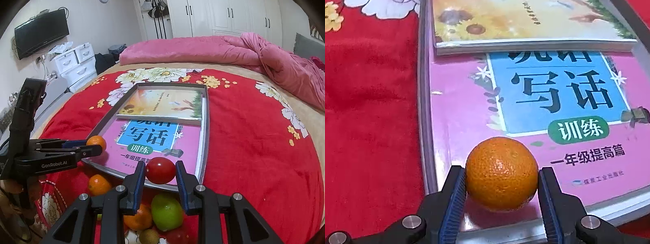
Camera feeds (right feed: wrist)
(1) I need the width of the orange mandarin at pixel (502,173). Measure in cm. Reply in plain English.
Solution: Measured across, the orange mandarin at pixel (502,173) comes to 3.4 centimetres.
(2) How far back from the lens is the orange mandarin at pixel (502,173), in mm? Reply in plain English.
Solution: The camera sees the orange mandarin at pixel (502,173) at a depth of 111 millimetres.
